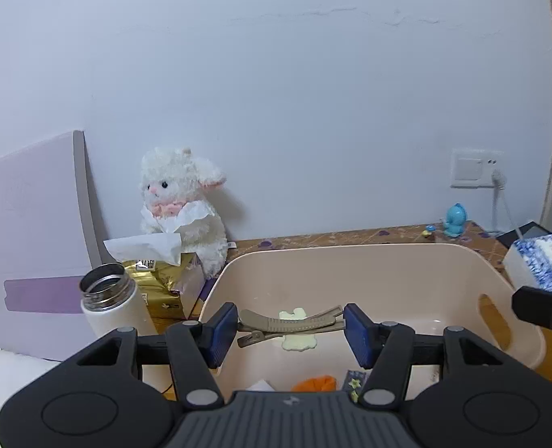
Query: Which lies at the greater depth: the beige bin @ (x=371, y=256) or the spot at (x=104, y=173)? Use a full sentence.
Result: Between the beige bin @ (x=371, y=256) and the spot at (x=104, y=173), the one lying at greater depth is the spot at (x=104, y=173).
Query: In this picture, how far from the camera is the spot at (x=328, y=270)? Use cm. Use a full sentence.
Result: The z-distance from the camera to the spot at (x=328, y=270) is 35.4cm.
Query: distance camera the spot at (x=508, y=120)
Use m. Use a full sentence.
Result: The camera is separated from the spot at (x=508, y=120) by 0.546m.
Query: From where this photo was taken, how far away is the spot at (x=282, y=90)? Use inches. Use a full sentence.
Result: The spot at (x=282, y=90) lies at roughly 20.7in from the camera.
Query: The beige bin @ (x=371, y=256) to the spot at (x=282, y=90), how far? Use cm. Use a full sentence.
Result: The 3D distance between the beige bin @ (x=371, y=256) and the spot at (x=282, y=90) comes to 35.7cm.
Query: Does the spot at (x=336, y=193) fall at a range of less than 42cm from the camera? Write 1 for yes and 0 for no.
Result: 0
